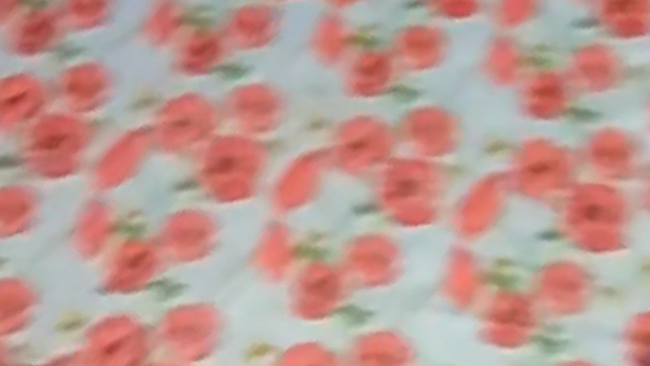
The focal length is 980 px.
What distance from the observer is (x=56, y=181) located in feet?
2.398

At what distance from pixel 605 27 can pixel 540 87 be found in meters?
0.074

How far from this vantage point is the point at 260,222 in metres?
0.701

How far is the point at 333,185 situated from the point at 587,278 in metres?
0.191

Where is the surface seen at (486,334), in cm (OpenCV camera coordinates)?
(10.9, 10.2, 65.5)

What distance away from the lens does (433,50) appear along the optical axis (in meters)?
0.751

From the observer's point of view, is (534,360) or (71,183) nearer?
(534,360)

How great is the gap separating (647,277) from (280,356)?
258 mm

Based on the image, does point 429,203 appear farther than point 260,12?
No

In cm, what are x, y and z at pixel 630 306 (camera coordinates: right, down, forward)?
(20.8, 8.4, 65.4)

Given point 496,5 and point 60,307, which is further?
point 496,5

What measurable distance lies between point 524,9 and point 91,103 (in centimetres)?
34.1

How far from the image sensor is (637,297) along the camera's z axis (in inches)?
25.81

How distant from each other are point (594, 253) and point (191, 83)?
1.070 ft

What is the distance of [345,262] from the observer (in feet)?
2.251

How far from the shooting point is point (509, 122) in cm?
72.0

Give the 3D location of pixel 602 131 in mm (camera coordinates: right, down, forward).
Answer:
(206, -38, 714)

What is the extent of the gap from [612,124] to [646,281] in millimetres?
124

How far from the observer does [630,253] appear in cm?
67.0

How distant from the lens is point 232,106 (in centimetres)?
74.2

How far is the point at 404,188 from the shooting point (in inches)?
27.73
